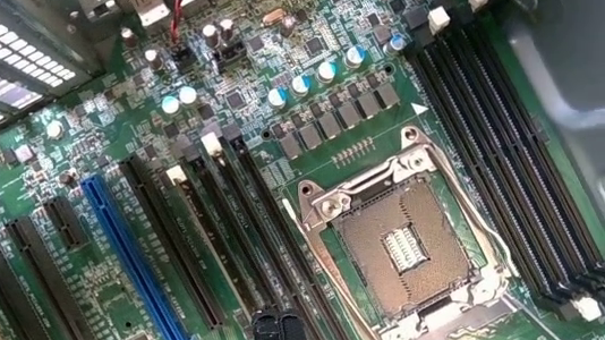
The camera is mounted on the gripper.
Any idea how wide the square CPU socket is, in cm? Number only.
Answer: 5
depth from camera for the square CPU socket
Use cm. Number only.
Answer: 21
